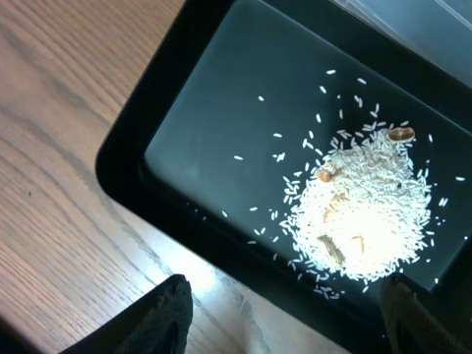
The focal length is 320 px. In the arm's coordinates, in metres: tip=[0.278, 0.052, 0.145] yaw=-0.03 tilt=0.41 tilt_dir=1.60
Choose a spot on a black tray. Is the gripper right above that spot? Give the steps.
Black tray: pixel (247, 49)
Where the gripper would land: (288, 211)
Gap right in the picture: about -0.032 m
Gap up in the picture: about 0.123 m
Picture right, in the arm's axes = (cos(yaw), sin(yaw)) = (cos(-0.03), sin(-0.03)) = (1.000, -0.030)
Picture up, in the arm's axes = (-sin(yaw), cos(yaw)) = (0.030, 1.000)
Move = gap right * picture right + gap up * picture up = -0.032 * (1.000, -0.030) + 0.123 * (0.030, 1.000) = (-0.028, 0.124) m
Goal = tip + move = (0.278, 0.052) + (-0.028, 0.124) = (0.250, 0.176) m
Length of the move = sqrt((-0.028)^2 + 0.124^2) = 0.127 m
Lined up (within 0.02 m)? 0.127 >= 0.02, so no
